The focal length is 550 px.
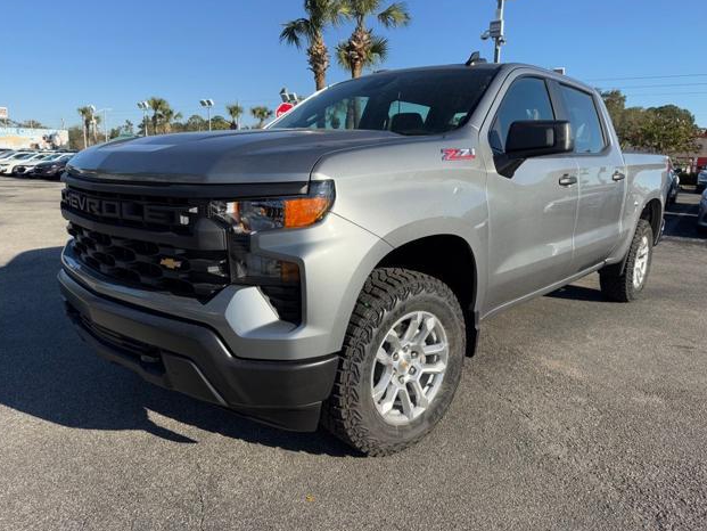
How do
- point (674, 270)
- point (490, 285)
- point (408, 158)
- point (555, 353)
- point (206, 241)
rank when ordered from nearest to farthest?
point (206, 241) < point (408, 158) < point (490, 285) < point (555, 353) < point (674, 270)

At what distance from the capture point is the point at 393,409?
2627 mm

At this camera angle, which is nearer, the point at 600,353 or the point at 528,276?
the point at 528,276

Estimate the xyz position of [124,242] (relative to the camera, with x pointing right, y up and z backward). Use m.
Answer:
(-0.99, 0.10, -2.39)

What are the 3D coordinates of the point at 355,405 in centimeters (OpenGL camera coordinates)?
(1, -58, -233)

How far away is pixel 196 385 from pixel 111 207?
0.87 m

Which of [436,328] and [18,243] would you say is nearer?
[436,328]

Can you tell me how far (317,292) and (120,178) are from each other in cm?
102

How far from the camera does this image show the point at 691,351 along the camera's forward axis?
4083 millimetres

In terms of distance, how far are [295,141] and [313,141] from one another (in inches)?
3.2

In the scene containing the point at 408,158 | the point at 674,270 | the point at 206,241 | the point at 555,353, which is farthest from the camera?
the point at 674,270

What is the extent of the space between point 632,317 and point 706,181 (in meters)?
20.1

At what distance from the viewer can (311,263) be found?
2.02 metres

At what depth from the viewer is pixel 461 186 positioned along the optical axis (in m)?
2.68

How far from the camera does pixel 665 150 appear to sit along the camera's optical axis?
4797 centimetres

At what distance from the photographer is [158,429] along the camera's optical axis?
2.88 m

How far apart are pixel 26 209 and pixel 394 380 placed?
13341mm

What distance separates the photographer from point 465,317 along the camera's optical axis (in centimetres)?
298

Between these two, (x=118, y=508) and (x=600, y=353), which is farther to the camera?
(x=600, y=353)

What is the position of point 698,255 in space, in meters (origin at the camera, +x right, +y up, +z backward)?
(5.18, 0.15, -8.34)

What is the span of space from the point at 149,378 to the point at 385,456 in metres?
1.13

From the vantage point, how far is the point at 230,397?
2.17 meters

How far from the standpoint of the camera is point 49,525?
215 cm
